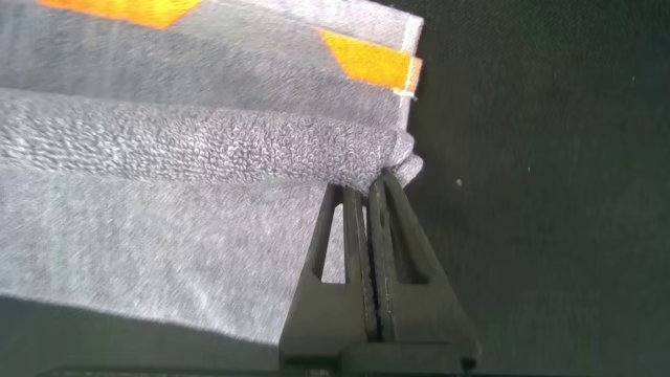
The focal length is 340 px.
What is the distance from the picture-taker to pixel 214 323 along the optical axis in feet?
0.647

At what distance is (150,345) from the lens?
0.204m

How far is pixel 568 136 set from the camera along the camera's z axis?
185mm

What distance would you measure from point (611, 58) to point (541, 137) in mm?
54

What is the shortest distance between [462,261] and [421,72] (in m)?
0.109

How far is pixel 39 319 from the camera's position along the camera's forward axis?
0.668 feet

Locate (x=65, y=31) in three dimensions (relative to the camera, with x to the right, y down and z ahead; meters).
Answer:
(-0.139, -0.083, 0.174)

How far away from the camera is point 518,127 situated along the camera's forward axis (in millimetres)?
184

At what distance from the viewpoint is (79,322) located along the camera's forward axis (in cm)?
20.3

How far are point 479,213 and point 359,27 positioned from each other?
120mm

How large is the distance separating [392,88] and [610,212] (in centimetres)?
14.4

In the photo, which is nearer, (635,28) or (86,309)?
(635,28)

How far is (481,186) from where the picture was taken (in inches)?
7.45

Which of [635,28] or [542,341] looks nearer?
[635,28]

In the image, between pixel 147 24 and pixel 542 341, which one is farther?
pixel 542 341

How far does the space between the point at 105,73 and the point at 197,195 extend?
0.079 metres

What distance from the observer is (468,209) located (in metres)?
0.192

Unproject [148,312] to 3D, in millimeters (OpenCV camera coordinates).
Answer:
(-107, 70, 196)

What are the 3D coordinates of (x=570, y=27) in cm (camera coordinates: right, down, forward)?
(12.4, -8.6, 17.6)

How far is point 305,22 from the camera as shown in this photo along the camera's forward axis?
17.5 centimetres

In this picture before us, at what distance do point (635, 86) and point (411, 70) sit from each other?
12.2cm
